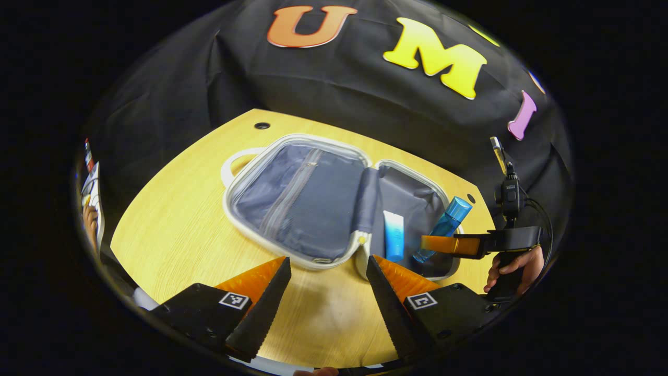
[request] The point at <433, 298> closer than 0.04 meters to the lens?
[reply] No
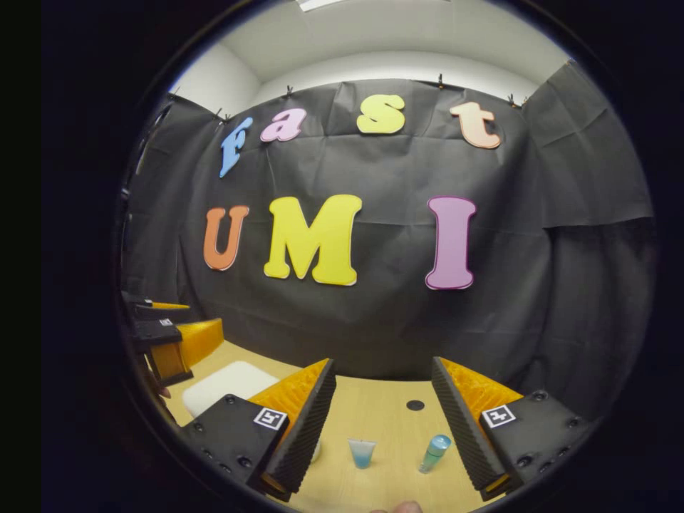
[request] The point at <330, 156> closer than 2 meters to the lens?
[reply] Yes
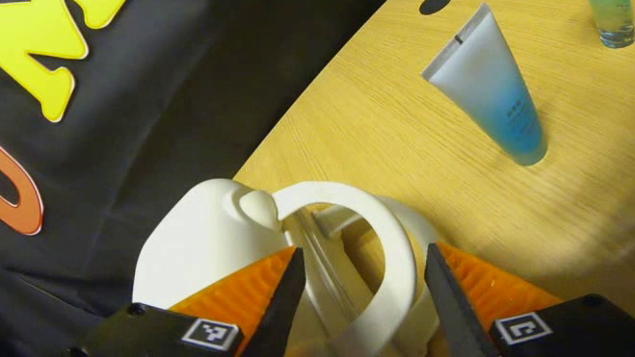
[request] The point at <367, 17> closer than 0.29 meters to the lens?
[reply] No
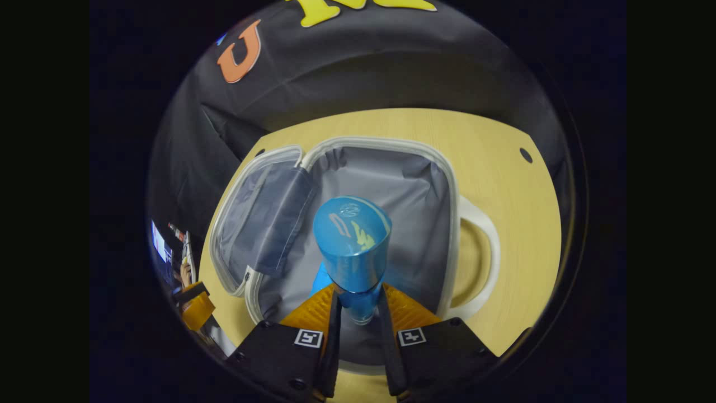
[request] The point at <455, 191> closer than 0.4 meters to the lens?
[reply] Yes
